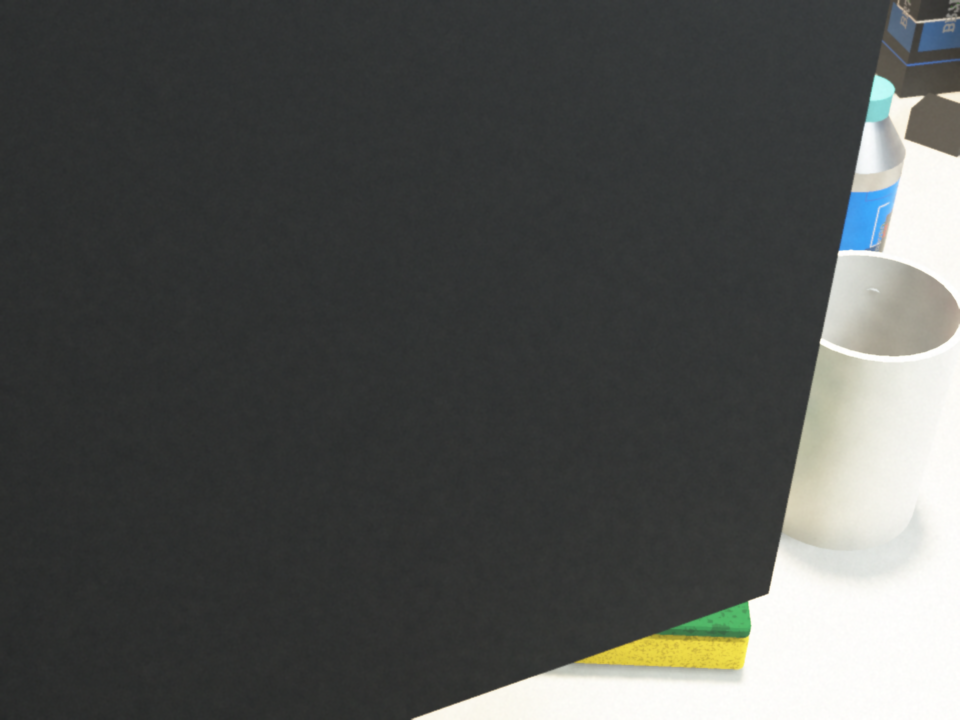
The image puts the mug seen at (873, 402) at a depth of 22 in.
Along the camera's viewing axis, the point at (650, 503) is 17 in out.
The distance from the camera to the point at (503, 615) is 17 in.
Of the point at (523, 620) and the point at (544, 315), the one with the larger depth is the point at (523, 620).
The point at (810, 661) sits 22 in from the camera.
